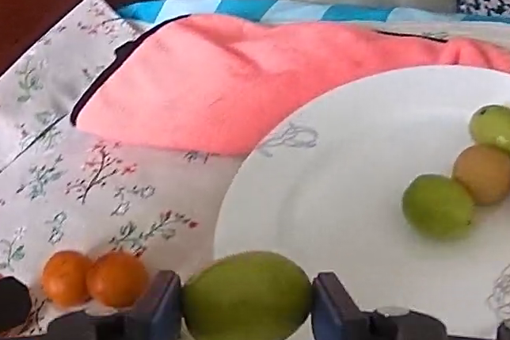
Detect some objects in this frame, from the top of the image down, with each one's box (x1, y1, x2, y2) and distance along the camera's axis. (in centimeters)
- small orange fruit: [87, 250, 150, 308], 29.0 cm
- small orange fruit: [40, 250, 93, 308], 30.4 cm

